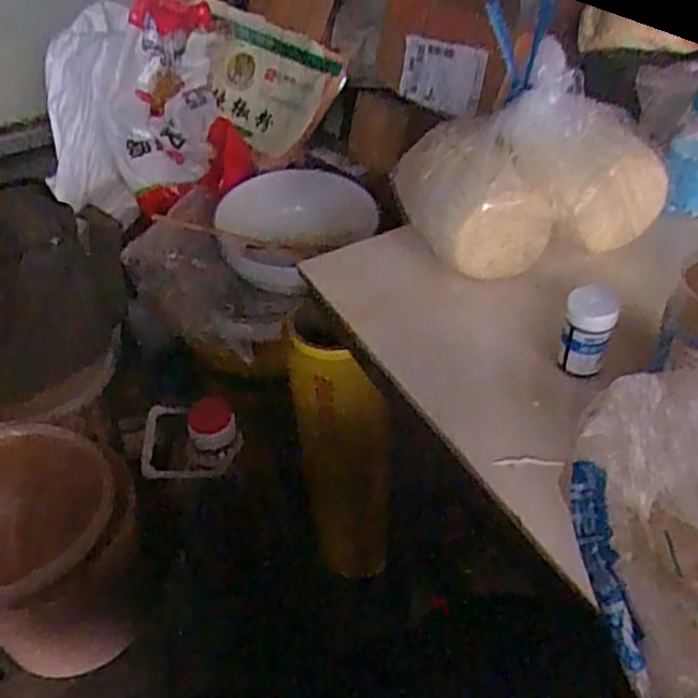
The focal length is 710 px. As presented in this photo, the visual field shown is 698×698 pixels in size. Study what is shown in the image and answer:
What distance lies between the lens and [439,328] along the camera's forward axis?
1.877 ft

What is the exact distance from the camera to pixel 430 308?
56.0 centimetres

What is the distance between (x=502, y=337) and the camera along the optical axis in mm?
578

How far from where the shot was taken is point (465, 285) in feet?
1.785

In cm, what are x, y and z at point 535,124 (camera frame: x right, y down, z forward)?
(13.2, -15.9, 50.4)

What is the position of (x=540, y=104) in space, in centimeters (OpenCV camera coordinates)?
(13.5, -17.1, 49.9)

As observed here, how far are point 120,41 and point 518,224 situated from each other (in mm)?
625

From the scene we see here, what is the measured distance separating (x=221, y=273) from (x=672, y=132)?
45.3 cm

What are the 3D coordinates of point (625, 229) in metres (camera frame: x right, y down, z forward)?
(0.211, -0.091, 0.542)

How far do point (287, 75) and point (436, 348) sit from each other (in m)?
0.432

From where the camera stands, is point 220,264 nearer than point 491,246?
No

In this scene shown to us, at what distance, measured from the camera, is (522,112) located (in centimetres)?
50.6

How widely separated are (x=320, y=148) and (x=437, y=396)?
1.391 ft

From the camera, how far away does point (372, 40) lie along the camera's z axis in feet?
3.076

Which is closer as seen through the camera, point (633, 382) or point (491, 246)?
point (633, 382)

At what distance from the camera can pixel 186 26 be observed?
84.7cm

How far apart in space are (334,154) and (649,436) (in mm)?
676

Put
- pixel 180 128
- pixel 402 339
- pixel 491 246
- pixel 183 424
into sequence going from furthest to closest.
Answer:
pixel 180 128 → pixel 183 424 → pixel 402 339 → pixel 491 246

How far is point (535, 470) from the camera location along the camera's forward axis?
638 mm

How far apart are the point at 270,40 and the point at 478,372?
50.8 centimetres

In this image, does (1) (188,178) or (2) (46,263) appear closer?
(2) (46,263)

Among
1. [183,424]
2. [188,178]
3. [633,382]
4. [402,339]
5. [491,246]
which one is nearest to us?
[633,382]

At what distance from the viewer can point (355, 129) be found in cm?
88.6
